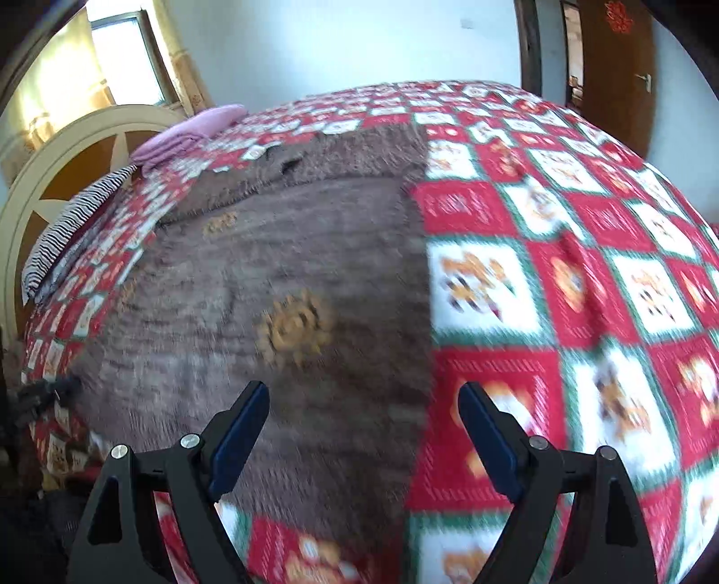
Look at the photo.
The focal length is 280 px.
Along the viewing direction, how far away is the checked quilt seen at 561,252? about 7.0 inches
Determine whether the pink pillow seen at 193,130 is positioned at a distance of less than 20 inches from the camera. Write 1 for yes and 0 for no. 0
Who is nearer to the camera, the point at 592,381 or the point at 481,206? the point at 592,381
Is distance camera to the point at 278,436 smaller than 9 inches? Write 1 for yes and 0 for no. 1
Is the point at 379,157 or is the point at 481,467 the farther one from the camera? the point at 379,157
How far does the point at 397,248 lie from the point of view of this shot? about 8.1 inches
